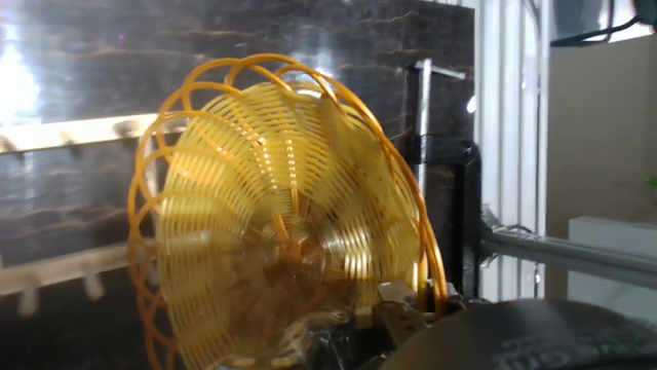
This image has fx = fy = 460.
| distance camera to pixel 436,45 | 634 mm. |
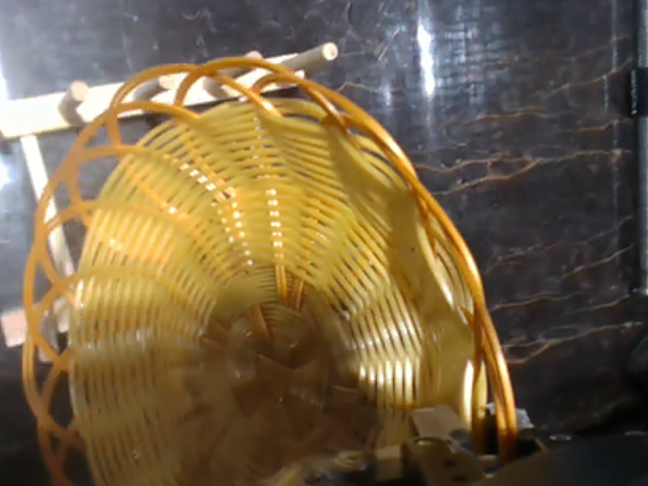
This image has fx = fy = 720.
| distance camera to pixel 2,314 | 426 mm. |
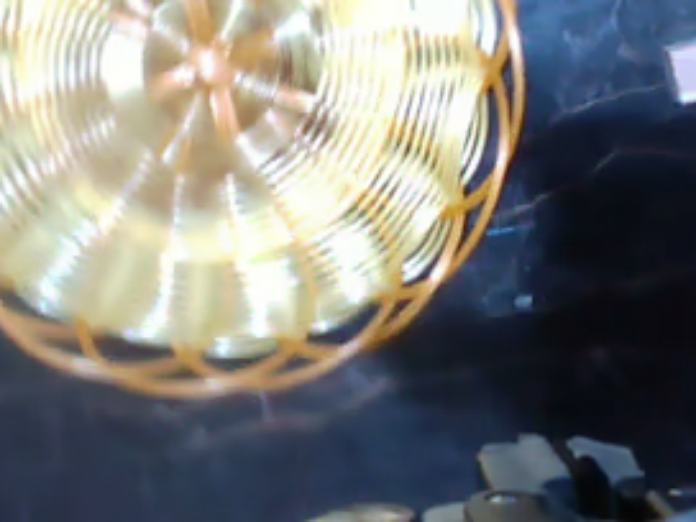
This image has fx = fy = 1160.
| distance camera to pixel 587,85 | 403 mm. |
